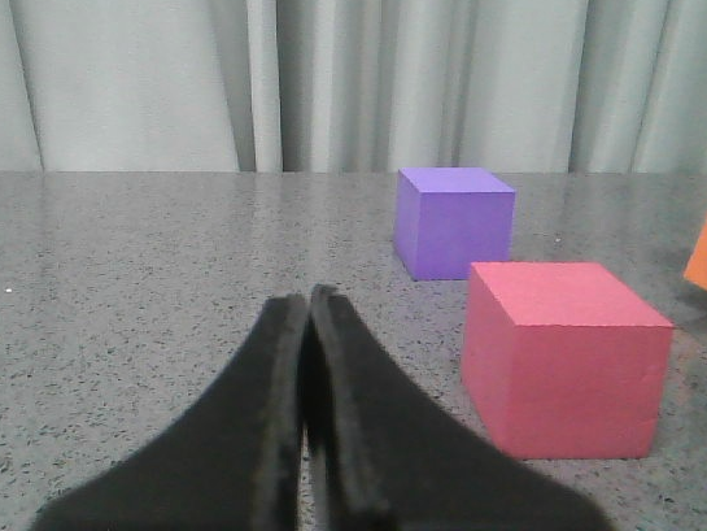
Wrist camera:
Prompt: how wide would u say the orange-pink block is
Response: approx. 3.3 inches

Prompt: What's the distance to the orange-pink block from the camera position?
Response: approx. 9.4 inches

